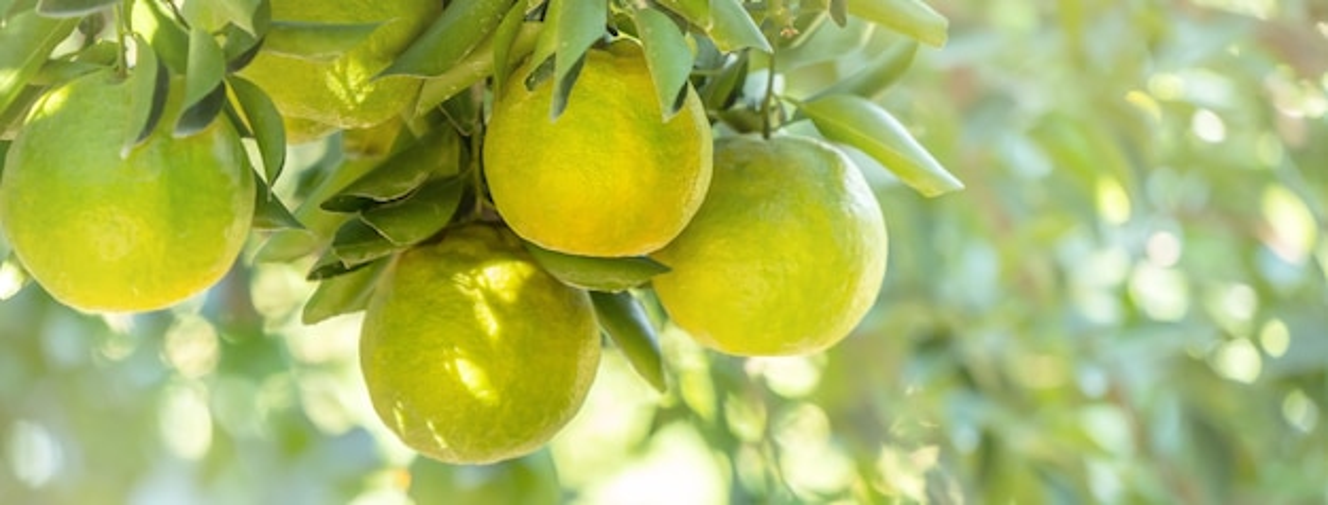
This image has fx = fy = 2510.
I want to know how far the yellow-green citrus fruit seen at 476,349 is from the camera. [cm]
72.6 centimeters
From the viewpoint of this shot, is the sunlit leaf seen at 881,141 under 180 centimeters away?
Yes
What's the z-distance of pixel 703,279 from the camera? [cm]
72.8 centimeters
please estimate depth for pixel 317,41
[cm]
64.8 centimeters
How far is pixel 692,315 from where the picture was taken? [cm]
73.5 centimeters
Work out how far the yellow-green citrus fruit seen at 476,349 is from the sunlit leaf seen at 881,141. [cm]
13.7 centimeters
